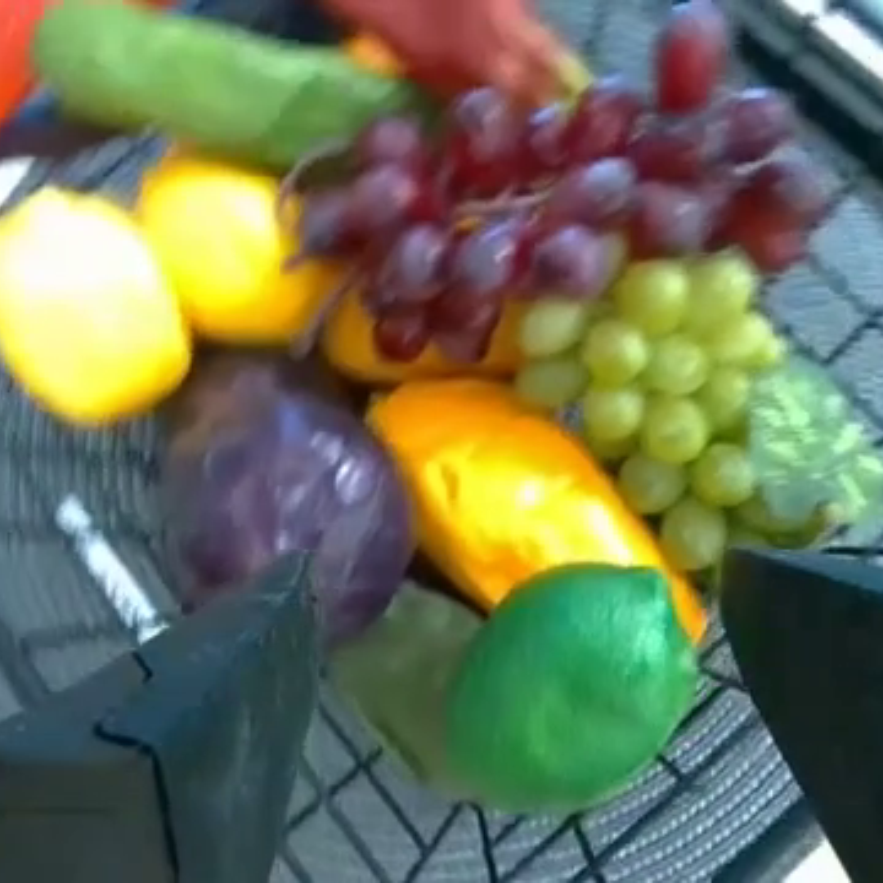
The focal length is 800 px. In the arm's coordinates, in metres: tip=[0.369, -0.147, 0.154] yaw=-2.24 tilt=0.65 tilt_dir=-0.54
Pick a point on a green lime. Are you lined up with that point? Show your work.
Green lime: pixel (575, 683)
Going straight down, the gripper lands at: (530, 617)
Offset right in the image ~ 0.008 m
Offset up in the image ~ -0.014 m
Image right, in the arm's axes = (cos(yaw), sin(yaw)) = (cos(-2.24), sin(-2.24)) = (-0.620, -0.784)
Image up, in the arm's axes = (-sin(yaw), cos(yaw)) = (0.784, -0.620)
Move = offset right * image right + offset up * image up = 0.008 * (-0.620, -0.784) + (-0.014) * (0.784, -0.620) = (-0.016, 0.002) m
Target = tip + move = (0.369, -0.147) + (-0.016, 0.002) = (0.353, -0.145) m
Distance to move = sqrt((-0.016)**2 + 0.002**2) = 0.016 m
Lined up (within 0.02 m)? 0.016 < 0.02, so yes
